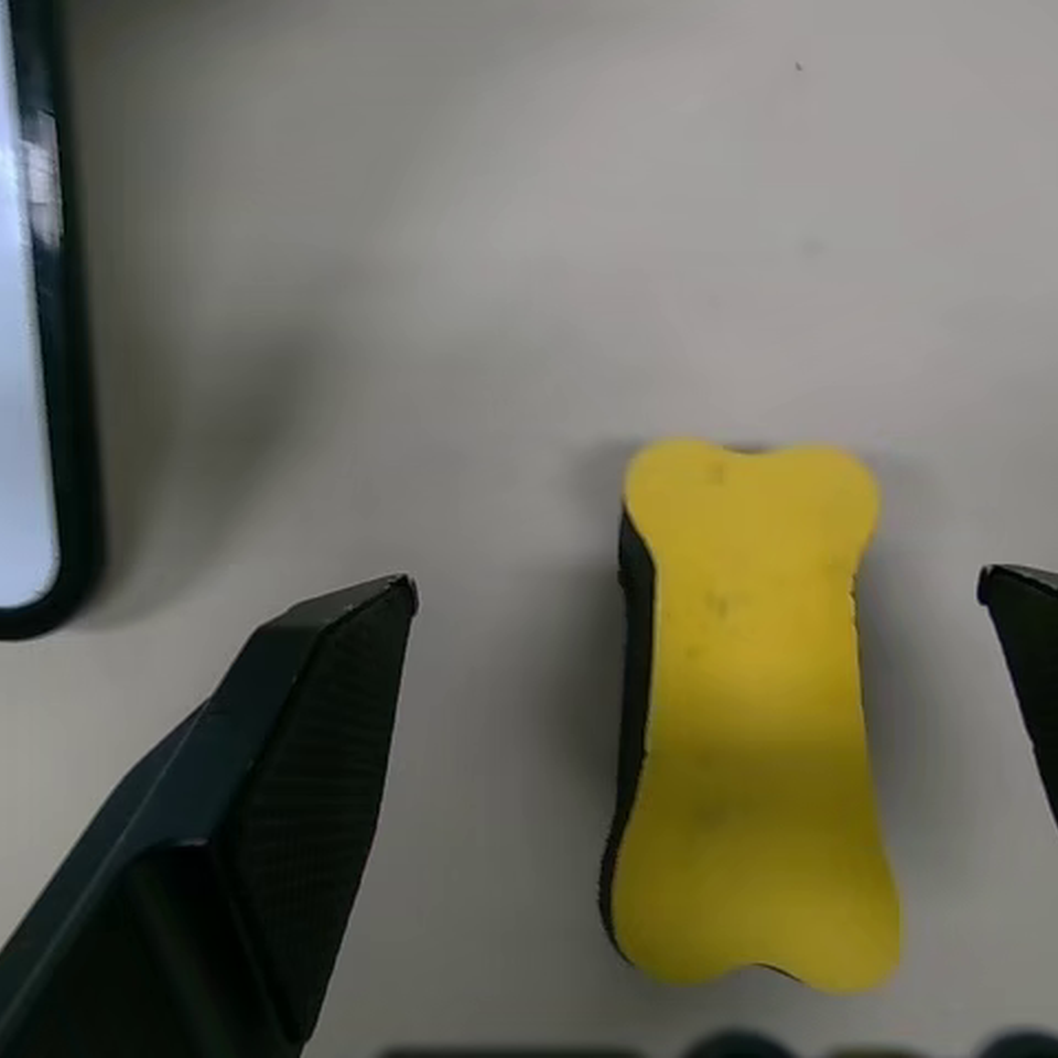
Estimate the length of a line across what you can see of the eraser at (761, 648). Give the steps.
Real size ≈ 6.6 cm
Endpoints: (749, 965), (770, 450)
Size in the image = √((770 − 749)² + (965 − 450)²) = 515 px
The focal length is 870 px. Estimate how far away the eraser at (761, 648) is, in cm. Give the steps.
Distance = focal length × real size ÷ size in the image = 870 × 6.6 ÷ 515 = 11.1 cm
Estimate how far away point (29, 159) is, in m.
0.100
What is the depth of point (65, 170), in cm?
10.5
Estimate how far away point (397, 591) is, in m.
0.096
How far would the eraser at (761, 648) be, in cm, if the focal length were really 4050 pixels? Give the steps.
Distance = focal length × real size ÷ size in the image = 4050 × 6.6 ÷ 515 = 51.9 cm
